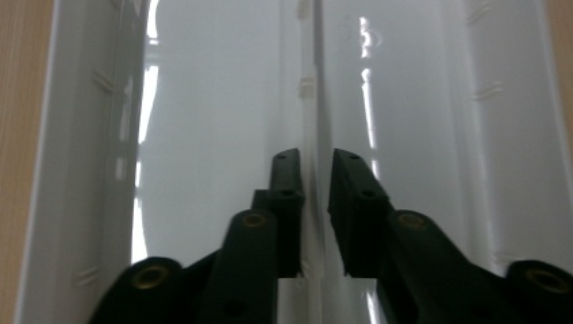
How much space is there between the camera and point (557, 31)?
28.3cm

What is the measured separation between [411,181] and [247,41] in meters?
0.154

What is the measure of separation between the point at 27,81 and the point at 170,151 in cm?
13.4

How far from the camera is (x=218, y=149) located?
0.202 metres

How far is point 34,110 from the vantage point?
0.220 metres

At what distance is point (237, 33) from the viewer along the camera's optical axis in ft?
0.695

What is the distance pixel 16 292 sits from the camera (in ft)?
0.651

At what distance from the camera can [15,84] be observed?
22.2 centimetres

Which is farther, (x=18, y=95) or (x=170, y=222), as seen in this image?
(x=18, y=95)

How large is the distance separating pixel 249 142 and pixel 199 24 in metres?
0.093

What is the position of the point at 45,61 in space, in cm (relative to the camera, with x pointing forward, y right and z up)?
(22.7, -18.7, 7.8)

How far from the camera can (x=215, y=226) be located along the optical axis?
0.650ft

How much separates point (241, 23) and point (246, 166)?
10.5 centimetres

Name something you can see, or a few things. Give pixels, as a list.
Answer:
- white bin [223, 101]

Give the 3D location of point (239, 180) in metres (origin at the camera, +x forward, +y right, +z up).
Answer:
(0.202, -0.032, -0.013)

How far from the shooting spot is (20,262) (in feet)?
0.663
